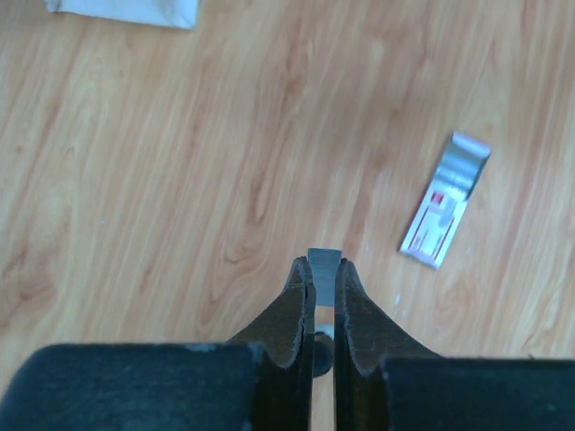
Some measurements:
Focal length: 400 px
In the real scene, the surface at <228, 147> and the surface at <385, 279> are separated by 19.3 cm, point to point.
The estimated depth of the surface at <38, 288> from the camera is 40.3 cm.
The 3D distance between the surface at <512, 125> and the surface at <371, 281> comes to 19.9 cm.
